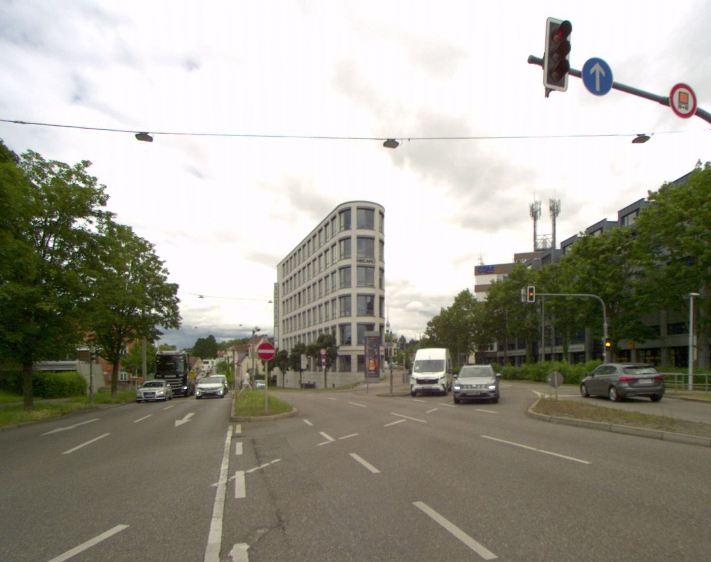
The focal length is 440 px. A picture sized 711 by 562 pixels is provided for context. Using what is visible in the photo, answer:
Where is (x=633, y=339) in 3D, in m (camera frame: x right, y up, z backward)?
(21.99, -4.53, -32.93)

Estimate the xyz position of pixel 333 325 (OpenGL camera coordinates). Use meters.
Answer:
(-2.62, -5.73, -55.52)

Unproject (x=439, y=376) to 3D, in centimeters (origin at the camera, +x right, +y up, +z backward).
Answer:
(473, -530, -2342)

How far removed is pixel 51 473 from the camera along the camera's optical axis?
7335 mm

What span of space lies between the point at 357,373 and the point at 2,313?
36.2 meters

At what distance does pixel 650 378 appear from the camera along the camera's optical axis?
48.5 feet

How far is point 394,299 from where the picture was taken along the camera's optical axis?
54.3 metres

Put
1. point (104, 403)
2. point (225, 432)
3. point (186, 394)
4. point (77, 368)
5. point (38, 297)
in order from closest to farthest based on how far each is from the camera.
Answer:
point (225, 432) < point (38, 297) < point (104, 403) < point (186, 394) < point (77, 368)

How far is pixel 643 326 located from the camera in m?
33.6

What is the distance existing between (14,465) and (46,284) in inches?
519

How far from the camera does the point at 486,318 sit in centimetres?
6014

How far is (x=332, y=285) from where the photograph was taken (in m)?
56.5

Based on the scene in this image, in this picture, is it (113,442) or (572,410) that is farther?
(572,410)

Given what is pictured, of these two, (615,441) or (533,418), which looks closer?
(615,441)

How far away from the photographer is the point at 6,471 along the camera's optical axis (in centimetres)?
760

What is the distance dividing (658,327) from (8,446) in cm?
4360

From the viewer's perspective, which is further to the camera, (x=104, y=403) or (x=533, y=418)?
(x=104, y=403)

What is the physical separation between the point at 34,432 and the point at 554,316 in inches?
1929

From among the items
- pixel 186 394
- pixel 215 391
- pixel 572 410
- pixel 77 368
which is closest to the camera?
pixel 572 410

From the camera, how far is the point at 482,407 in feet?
54.3

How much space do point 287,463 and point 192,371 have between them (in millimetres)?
33468

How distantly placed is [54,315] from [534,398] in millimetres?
21289

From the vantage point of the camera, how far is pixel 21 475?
283 inches
